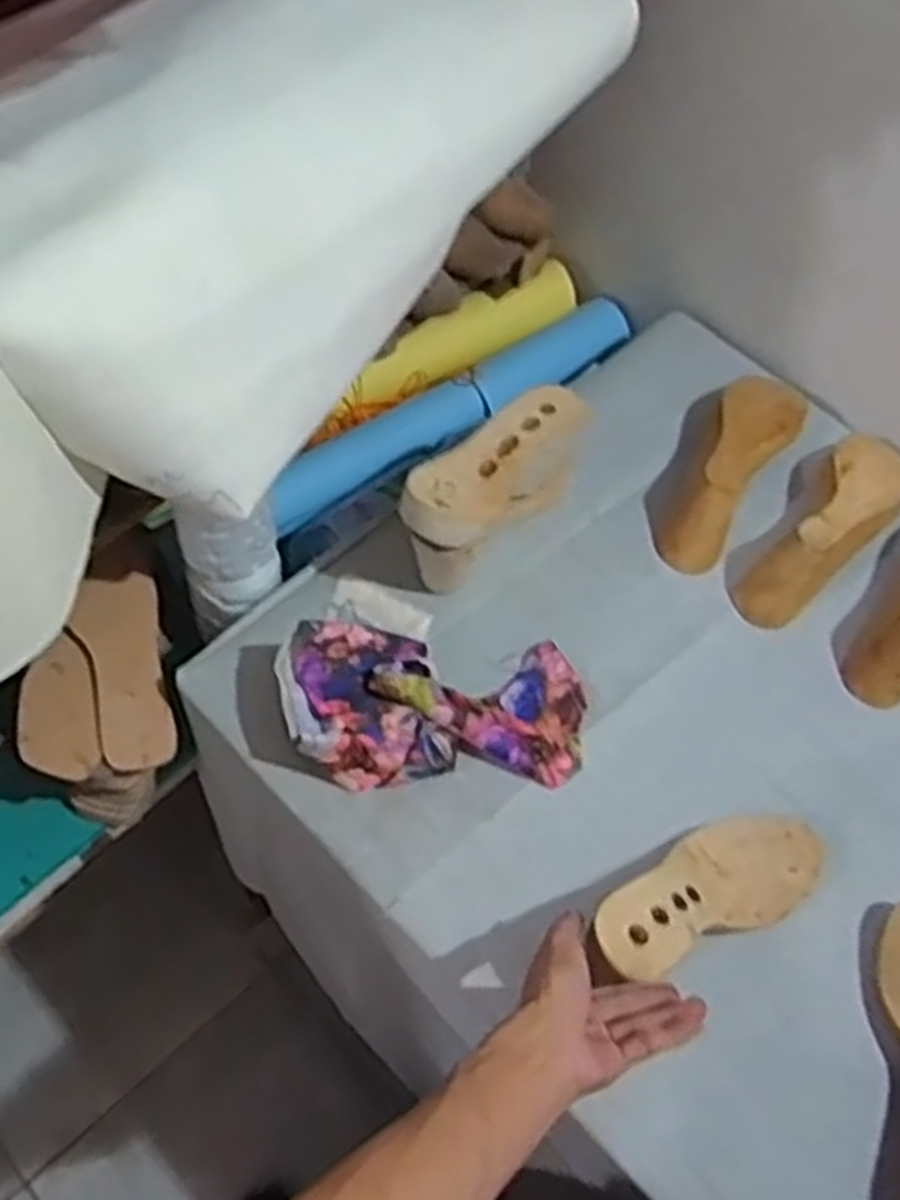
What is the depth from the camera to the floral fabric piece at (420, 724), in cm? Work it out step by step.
Edges: (274, 663), (581, 763)
Physical size parallel to the image plane: about 26.5 cm
Size in pixels = sqrt((581 - 274)^2 + (763 - 663)^2) = 323 px
Focal length: about 1060 px
Distance = focal length * physical size / size in pixels = 1060 * 26.5 / 323 = 87.0 cm
